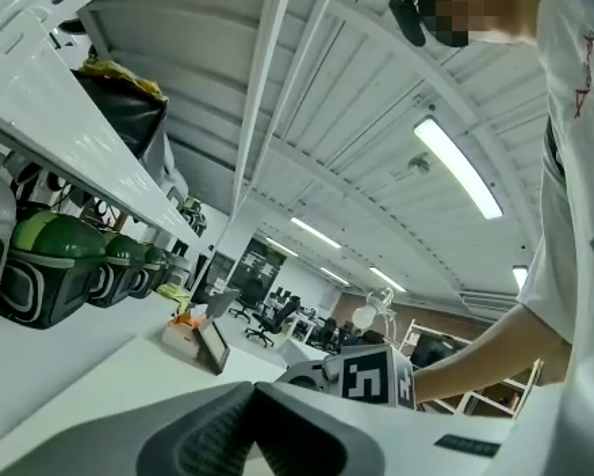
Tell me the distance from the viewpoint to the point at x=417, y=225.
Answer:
3.10m.
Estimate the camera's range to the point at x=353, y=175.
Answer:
I'd estimate 2.88m.
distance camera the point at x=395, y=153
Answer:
About 2.23m from the camera.
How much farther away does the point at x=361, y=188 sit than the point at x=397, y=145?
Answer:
Estimated 0.91m.
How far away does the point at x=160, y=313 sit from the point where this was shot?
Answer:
Roughly 0.74m.
